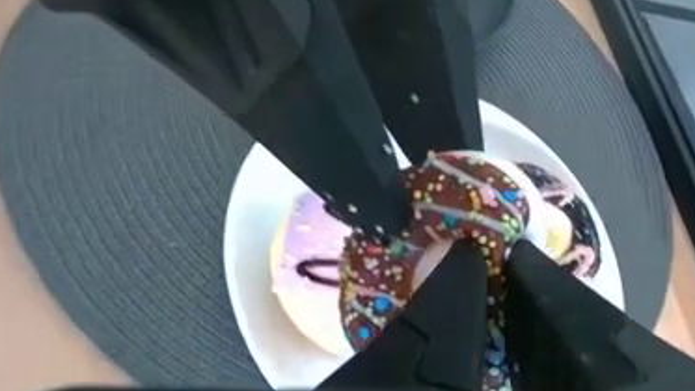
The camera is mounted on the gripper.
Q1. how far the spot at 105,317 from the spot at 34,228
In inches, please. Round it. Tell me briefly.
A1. The real-world distance between the spot at 105,317 and the spot at 34,228 is approximately 2 inches.

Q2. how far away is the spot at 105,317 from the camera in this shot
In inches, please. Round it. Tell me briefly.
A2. The spot at 105,317 sits 10 inches from the camera.

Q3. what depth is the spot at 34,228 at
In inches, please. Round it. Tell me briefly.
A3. The distance from the camera to the spot at 34,228 is 10 inches.

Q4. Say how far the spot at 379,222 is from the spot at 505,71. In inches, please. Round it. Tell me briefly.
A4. The straight-line distance between the spot at 379,222 and the spot at 505,71 is 11 inches.

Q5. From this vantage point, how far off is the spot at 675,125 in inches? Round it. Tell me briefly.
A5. The distance from the camera to the spot at 675,125 is 15 inches.

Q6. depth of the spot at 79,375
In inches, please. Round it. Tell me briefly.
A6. The spot at 79,375 is at a depth of 9 inches.

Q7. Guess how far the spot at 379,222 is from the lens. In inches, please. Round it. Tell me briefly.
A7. In camera coordinates, the spot at 379,222 has a depth of 5 inches.

